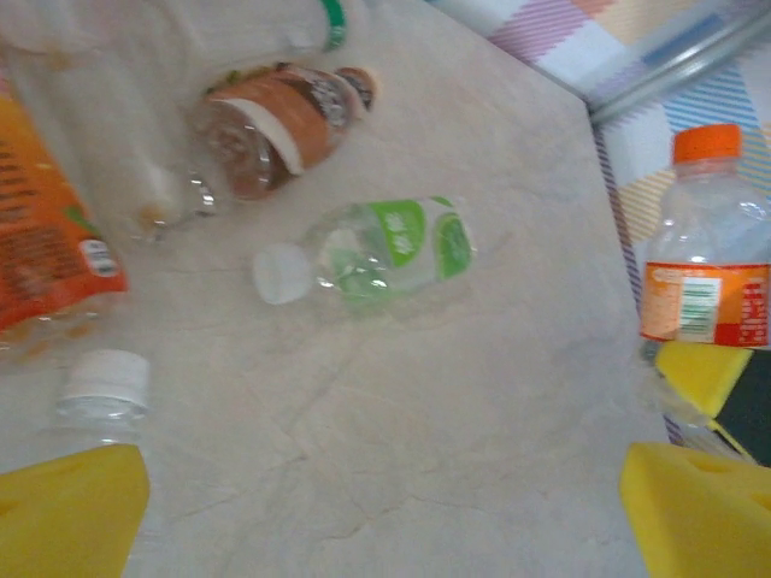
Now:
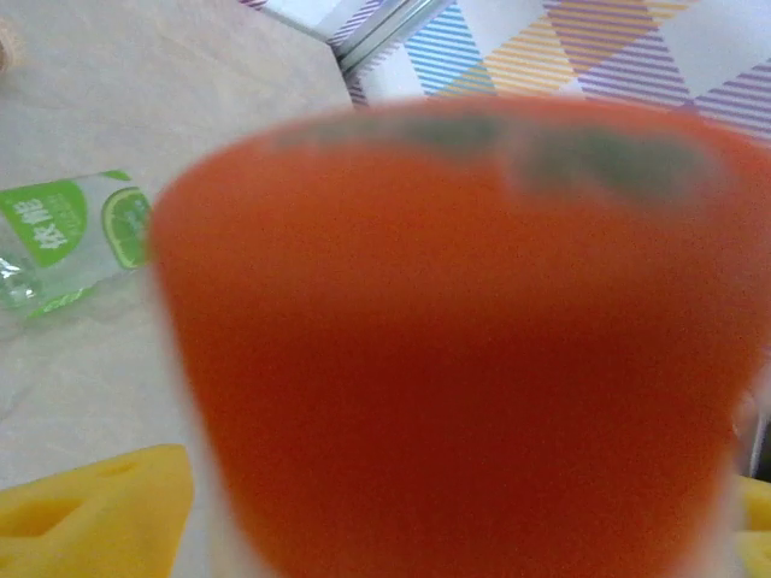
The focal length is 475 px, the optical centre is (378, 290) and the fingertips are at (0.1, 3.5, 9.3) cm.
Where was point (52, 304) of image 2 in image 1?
[380, 297]
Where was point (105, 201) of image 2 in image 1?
[436, 221]
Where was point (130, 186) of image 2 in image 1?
[452, 211]
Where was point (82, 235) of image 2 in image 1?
[421, 246]
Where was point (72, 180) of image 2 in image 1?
[416, 200]
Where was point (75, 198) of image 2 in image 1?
[419, 215]
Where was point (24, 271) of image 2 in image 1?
[386, 268]
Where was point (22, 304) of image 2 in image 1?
[369, 294]
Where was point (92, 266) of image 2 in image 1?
[420, 273]
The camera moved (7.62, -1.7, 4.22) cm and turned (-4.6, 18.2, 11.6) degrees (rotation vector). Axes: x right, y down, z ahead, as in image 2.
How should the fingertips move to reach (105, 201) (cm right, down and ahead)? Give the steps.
In image 1: (436, 221)
Lens distortion: small
Corrected for the turn = (436, 221) rotated by (4.6, -18.2, -11.6) degrees = (265, 185)
Parallax in x = 265 - 105 = 160 px
Pixels from centre = 265 - 378 = -113 px
Depth = (focal length × move right - pixels from centre × move ahead) / parallax = (475 × 7.62 - (-113) × 4.22) / 160 = (3619.5 - (-476.86)) / 160 = 4096.36 / 160 = 25.6 cm
Right of the camera ≈ -14.9 cm
Down from the camera ≈ -4.9 cm
Offset = (right, down, depth) - fingertips = (-14.9, -4.9, 25.6) - (0.1, 3.5, 9.3) = (-15.0, -8.4, 16.3) cm
Would the fingertips close on that exact spot? no
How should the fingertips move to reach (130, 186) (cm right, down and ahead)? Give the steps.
In image 1: (452, 211)
Lens distortion: small
Corrected for the turn = (452, 211) rotated by (4.6, -18.2, -11.6) degrees = (279, 172)
Parallax in x = 279 - 130 = 149 px
Pixels from centre = 279 - 378 = -99 px
Depth = (focal length × move right - pixels from centre × move ahead) / parallax = (475 × 7.62 - (-99) × 4.22) / 149 = (3619.5 - (-417.78)) / 149 = 4037.28 / 149 = 27.1 cm
Right of the camera ≈ -14.3 cm
Down from the camera ≈ -6.0 cm
Offset = (right, down, depth) - fingertips = (-14.3, -6.0, 27.1) - (0.1, 3.5, 9.3) = (-14.4, -9.5, 17.8) cm
Would the fingertips close on that exact spot? no
